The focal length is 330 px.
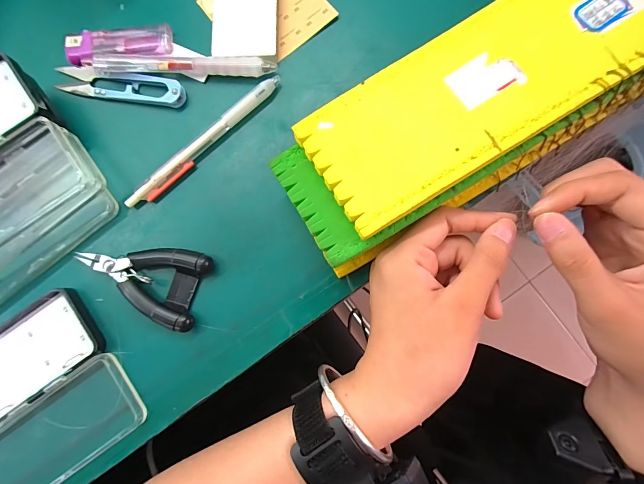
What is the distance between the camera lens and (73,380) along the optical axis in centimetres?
23.1

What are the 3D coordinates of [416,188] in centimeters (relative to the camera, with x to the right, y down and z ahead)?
(5.3, -3.0, 18.5)

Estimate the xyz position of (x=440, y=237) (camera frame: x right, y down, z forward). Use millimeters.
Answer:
(73, -3, 205)

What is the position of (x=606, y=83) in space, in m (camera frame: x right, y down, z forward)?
(0.158, -0.088, 0.185)

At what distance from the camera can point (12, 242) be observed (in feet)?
0.73

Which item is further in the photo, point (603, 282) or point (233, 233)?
point (233, 233)

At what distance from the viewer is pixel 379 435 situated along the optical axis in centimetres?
18.5

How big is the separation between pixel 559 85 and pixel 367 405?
20.9cm

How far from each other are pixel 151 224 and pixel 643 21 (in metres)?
0.34

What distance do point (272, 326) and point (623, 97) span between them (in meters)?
0.28

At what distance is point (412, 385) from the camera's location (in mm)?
184

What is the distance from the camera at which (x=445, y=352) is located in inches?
7.26

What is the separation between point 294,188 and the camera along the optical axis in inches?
8.09

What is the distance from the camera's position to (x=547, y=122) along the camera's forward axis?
185 millimetres

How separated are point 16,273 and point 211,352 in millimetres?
151

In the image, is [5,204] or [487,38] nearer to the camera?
[487,38]

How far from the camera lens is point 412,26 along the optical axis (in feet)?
0.82

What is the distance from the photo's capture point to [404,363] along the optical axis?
0.19m

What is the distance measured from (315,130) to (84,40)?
20.3 centimetres

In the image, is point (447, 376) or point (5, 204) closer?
point (447, 376)

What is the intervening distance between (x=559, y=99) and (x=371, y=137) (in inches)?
4.17
